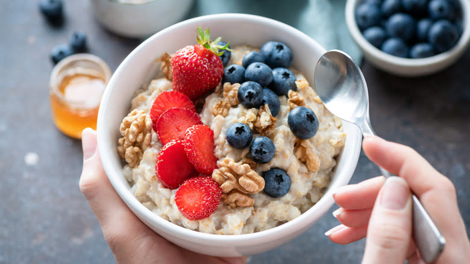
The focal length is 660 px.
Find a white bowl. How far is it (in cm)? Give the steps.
Pixel: (148, 68)
Edges: (162, 30), (275, 247)
Span in the image = sqrt((275 - 162)^2 + (247 - 30)^2) = 245 px
Physical span ≈ 14.1 cm
Distance = focal length * physical span / span in the image = 660 * 14.1 / 245 = 38.0 cm
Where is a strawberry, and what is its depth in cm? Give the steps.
Pixel: (198, 66)
Edges: (184, 93), (208, 29)
Span in the image = sqrt((208 - 184)^2 + (93 - 29)^2) = 68 px
Physical span ≈ 3.8 cm
Distance = focal length * physical span / span in the image = 660 * 3.8 / 68 = 36.9 cm
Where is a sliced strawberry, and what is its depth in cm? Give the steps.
Pixel: (200, 148)
Edges: (195, 125), (206, 174)
Span in the image = sqrt((206 - 195)^2 + (174 - 125)^2) = 50 px
Physical span ≈ 2.7 cm
Distance = focal length * physical span / span in the image = 660 * 2.7 / 50 = 35.6 cm
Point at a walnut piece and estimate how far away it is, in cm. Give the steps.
Pixel: (134, 137)
Edges: (129, 165), (140, 110)
Span in the image = sqrt((140 - 129)^2 + (165 - 110)^2) = 56 px
Physical span ≈ 3.1 cm
Distance = focal length * physical span / span in the image = 660 * 3.1 / 56 = 36.5 cm
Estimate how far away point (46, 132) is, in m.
0.553
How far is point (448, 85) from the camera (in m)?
0.552
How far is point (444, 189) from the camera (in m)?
0.314
